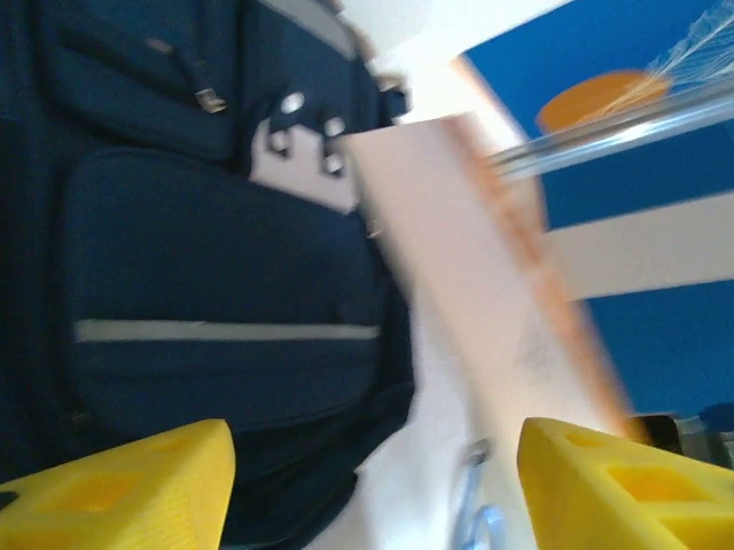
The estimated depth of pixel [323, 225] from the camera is thirty-five centimetres.
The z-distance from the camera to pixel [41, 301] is eighteen centimetres.
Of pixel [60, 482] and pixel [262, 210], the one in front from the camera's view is pixel [60, 482].
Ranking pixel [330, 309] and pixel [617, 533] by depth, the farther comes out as pixel [330, 309].
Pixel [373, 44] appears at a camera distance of forty-eight centimetres.
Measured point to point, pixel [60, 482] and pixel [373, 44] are fifty centimetres apart.
